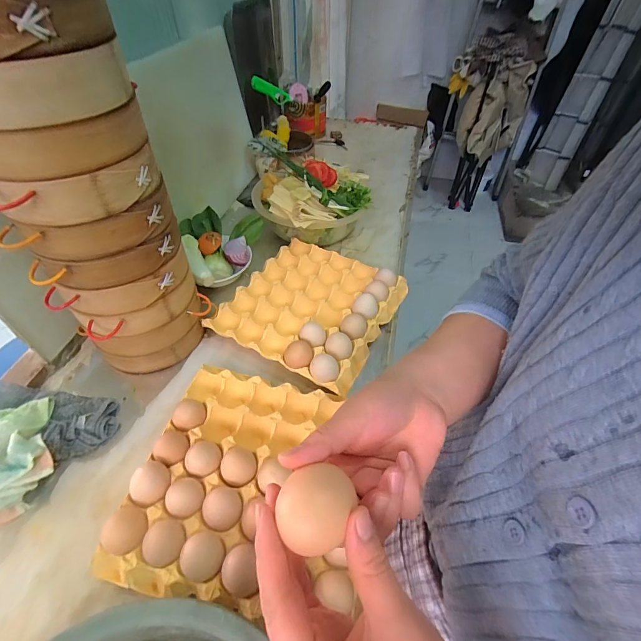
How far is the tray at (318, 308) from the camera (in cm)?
66.4
